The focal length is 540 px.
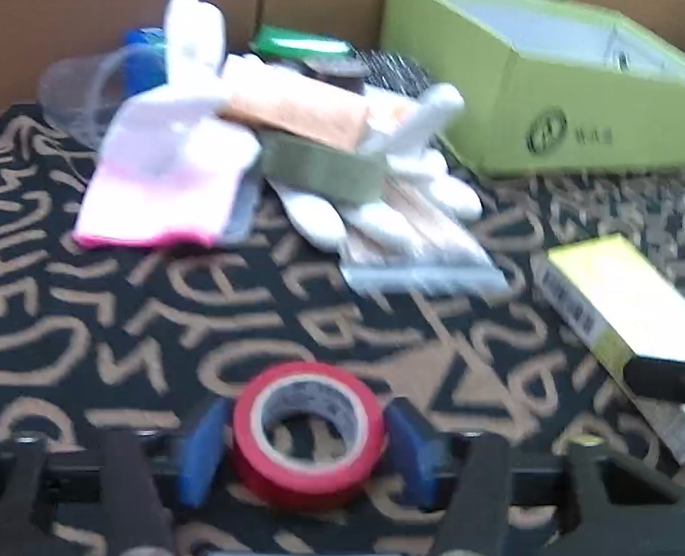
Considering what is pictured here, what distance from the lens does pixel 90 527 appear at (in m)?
0.133

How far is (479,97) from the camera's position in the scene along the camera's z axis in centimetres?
31.1

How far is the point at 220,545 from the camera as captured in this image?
0.459ft

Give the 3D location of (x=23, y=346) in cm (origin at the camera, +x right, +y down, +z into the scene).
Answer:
(-11.9, 2.6, 17.6)

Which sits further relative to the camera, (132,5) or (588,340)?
(132,5)

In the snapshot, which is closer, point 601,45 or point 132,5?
point 132,5

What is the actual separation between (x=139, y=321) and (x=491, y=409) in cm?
13.9

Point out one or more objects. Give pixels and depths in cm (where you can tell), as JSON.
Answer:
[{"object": "red tape roll", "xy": [307, 435], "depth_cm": 17.4}, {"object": "clear plastic cup", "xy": [78, 94]}]

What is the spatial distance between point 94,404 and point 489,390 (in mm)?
146

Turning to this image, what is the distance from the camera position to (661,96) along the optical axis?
1.110ft

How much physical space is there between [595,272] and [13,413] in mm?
251

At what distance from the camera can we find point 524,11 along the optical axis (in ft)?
1.397

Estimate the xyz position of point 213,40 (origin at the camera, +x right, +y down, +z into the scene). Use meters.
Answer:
(-0.072, -0.136, 0.281)

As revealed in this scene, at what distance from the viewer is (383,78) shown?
0.345 m

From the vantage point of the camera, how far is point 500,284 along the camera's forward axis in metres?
0.251

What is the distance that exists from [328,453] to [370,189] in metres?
0.128

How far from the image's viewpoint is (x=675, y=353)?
0.653 ft

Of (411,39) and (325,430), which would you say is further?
(411,39)
